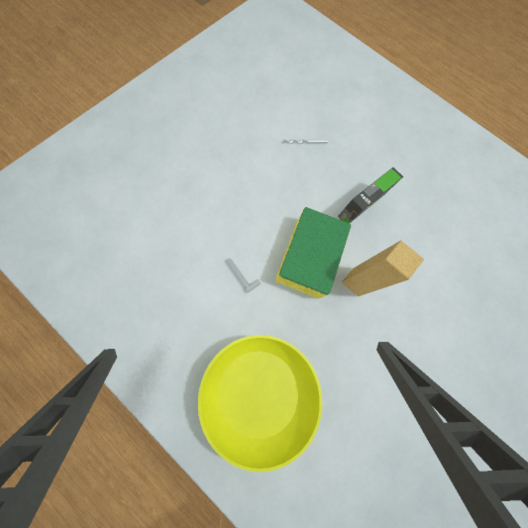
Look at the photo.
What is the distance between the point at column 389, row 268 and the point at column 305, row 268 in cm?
9.3

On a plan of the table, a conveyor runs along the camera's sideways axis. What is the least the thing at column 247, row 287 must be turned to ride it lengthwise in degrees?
54

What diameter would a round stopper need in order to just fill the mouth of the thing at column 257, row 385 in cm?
12.8

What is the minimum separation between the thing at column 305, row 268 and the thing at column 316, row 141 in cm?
12.6

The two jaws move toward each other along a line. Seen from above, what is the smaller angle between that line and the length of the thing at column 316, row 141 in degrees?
1

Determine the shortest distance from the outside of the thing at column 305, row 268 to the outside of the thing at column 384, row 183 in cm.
1.8

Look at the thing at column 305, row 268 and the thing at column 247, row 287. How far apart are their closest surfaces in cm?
2.0

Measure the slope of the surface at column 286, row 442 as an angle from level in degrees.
58

